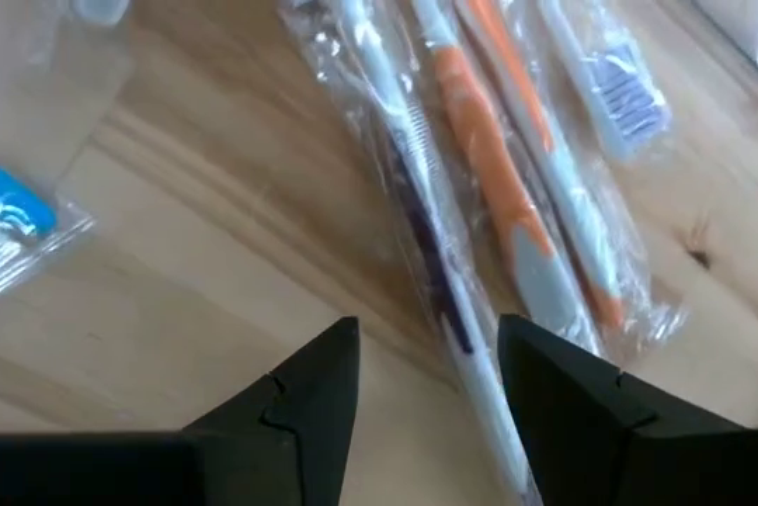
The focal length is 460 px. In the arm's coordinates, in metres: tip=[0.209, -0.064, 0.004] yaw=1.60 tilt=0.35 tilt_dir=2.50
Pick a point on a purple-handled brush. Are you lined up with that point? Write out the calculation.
Purple-handled brush: at (430, 250)
Spot straight below the gripper: (413, 310)
Error right in the picture ~ 0.003 m
Error up in the picture ~ 0.018 m
Picture right, in the arm's axes = (cos(yaw), sin(yaw)) = (cos(1.60), sin(1.60)) = (-0.029, 1.000)
Picture up, in the arm's axes = (-sin(yaw), cos(yaw)) = (-1.000, -0.029)
Move = error right * picture right + error up * picture up = 0.003 * (-0.029, 1.000) + 0.018 * (-1.000, -0.029) = (-0.018, 0.002) m
New position = tip + move = (0.209, -0.064) + (-0.018, 0.002) = (0.191, -0.062) m
Distance to move = sqrt((-0.018)**2 + 0.002**2) = 0.018 m
Lined up (within 0.02 m)? 0.018 < 0.02, so yes
